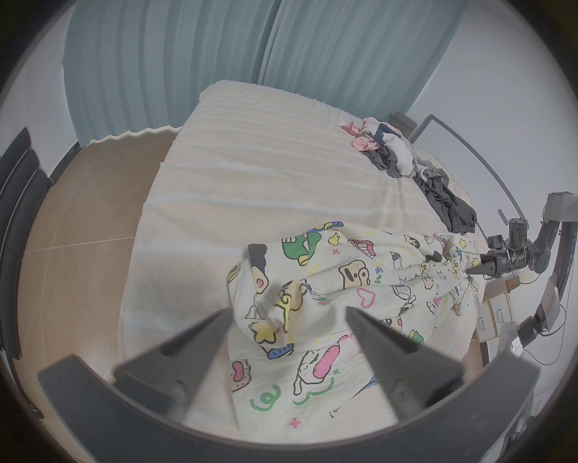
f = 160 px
Tell me how far it is between the point at column 427, row 250 and the point at column 207, row 127. [mm] Format: JSON
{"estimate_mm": 538}
distance camera the point at column 340, row 280
[mm] Format: JSON
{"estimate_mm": 144}
How much extra distance from the camera does the point at column 172, row 182 have compared with the point at column 182, row 237 (mm)? Format: JSON
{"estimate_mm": 40}
What distance is the point at column 404, row 129 from the camera at (mm)? Format: JSON
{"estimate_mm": 1381}
